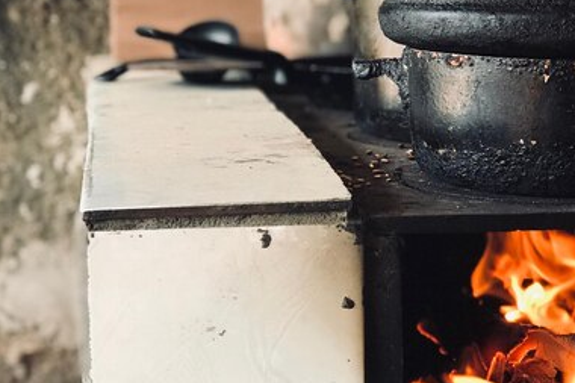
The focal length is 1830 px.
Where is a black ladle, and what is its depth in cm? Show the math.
Pixel: (227, 56)
Edge pixels: (100, 74), (348, 68)
Size in pixels = √((348 − 100)² + (74 − 68)²) = 248 px
Physical size ≈ 25.8 cm
Distance from the camera = focal length × physical size ÷ size in pixels = 1830 × 25.8 ÷ 248 = 190.4 cm
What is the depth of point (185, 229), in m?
1.348
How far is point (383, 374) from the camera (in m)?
1.392
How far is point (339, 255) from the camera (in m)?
1.364
